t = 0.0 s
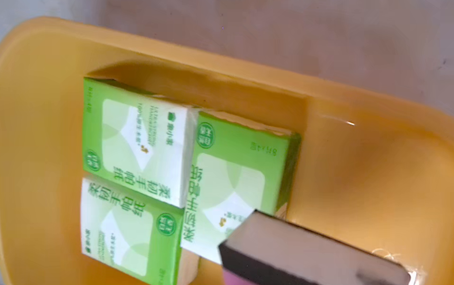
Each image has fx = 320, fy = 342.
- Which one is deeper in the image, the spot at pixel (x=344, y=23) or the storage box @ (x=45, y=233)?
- the storage box @ (x=45, y=233)
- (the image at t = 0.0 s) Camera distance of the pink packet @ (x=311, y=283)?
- about 6.7 centimetres
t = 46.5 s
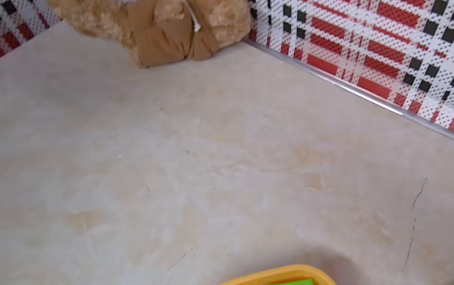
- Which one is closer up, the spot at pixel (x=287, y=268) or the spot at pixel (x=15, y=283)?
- the spot at pixel (x=287, y=268)
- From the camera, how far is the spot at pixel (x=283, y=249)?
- about 42.1 centimetres
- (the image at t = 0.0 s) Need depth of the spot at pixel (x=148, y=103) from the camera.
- about 18.6 centimetres
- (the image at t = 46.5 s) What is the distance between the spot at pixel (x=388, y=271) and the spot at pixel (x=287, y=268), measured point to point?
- about 15.4 centimetres
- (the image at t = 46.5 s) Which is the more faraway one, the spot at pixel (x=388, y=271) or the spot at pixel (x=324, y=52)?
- the spot at pixel (x=324, y=52)
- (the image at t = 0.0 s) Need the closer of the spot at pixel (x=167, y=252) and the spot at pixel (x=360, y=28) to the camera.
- the spot at pixel (x=360, y=28)
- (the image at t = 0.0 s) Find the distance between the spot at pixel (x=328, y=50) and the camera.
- about 16.2 centimetres
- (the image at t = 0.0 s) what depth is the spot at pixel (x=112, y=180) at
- about 21.1 centimetres
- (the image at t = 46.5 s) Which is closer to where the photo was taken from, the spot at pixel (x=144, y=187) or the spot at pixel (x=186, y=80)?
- the spot at pixel (x=144, y=187)
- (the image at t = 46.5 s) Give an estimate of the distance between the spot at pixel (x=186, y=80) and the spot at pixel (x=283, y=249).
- about 35.1 centimetres
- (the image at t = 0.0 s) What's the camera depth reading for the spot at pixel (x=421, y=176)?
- about 14.1 centimetres
